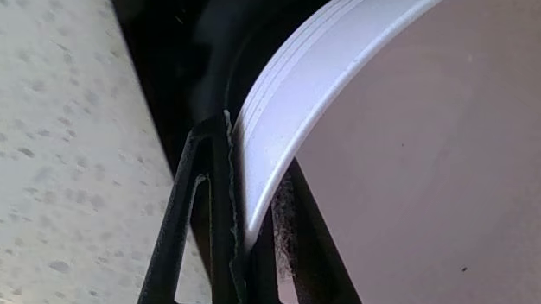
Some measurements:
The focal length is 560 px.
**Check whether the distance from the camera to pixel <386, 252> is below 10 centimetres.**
no

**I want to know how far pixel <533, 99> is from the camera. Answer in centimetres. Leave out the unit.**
18.6

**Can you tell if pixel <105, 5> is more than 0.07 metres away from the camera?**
yes

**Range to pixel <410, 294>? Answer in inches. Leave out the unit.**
7.9

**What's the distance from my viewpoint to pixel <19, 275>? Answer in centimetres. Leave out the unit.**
18.3

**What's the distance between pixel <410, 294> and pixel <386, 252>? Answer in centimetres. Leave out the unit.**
1.7

